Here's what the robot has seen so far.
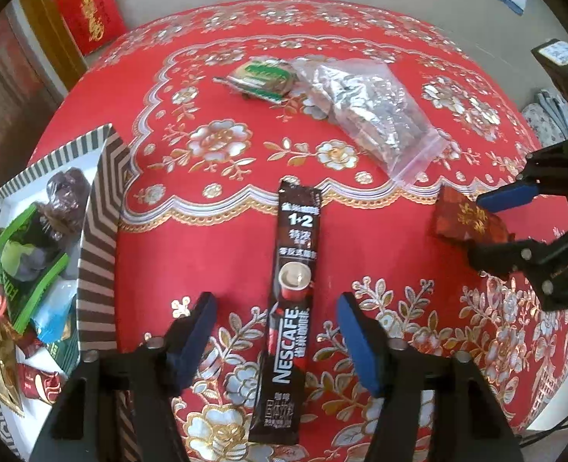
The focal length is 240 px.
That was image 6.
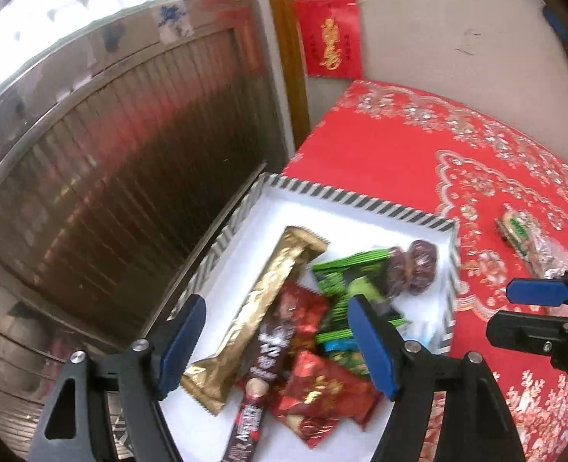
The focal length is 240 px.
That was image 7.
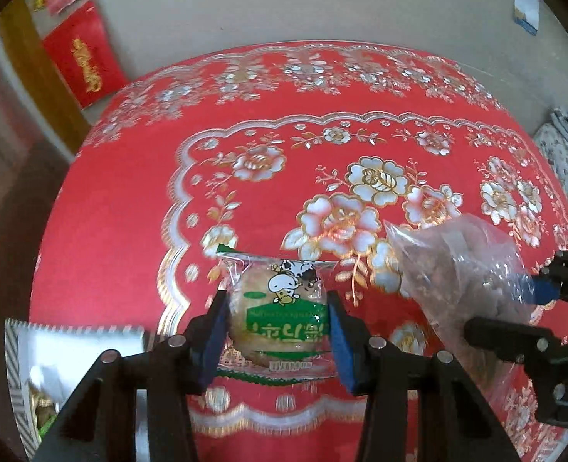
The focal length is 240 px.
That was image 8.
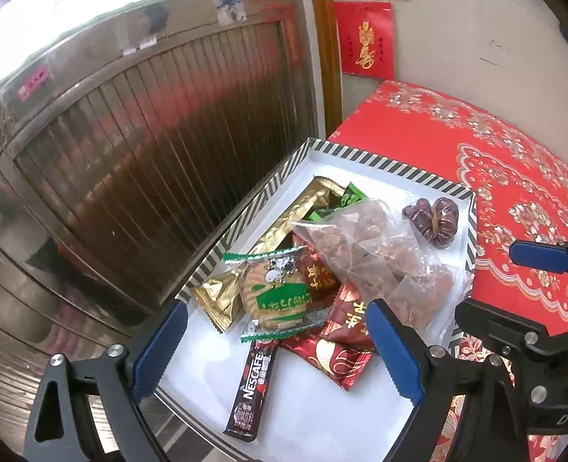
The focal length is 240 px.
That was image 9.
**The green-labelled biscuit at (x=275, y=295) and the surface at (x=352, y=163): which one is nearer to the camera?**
The green-labelled biscuit at (x=275, y=295).

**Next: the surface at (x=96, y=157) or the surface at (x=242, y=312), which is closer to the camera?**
The surface at (x=242, y=312).

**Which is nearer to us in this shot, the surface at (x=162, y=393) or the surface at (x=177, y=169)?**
The surface at (x=162, y=393).

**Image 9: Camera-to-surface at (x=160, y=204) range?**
38 centimetres.

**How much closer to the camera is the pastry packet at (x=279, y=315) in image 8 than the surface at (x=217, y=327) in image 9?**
8 centimetres.

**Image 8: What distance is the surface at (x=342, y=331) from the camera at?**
8 centimetres.

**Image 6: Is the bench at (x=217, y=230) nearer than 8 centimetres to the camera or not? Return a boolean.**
False

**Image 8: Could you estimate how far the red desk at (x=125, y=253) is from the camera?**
17 centimetres.

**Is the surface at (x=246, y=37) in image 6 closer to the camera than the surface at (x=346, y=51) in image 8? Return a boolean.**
True

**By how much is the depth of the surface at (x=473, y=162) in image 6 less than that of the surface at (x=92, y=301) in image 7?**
12 centimetres.

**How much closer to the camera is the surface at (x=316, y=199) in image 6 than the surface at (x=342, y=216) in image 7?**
12 centimetres.

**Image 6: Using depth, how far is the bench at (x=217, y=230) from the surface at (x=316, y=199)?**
6 centimetres.

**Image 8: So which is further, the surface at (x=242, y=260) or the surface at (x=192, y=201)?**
The surface at (x=192, y=201).

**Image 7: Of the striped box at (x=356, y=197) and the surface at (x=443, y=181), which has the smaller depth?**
The striped box at (x=356, y=197).

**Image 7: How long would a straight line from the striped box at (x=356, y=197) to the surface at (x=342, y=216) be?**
3 centimetres.

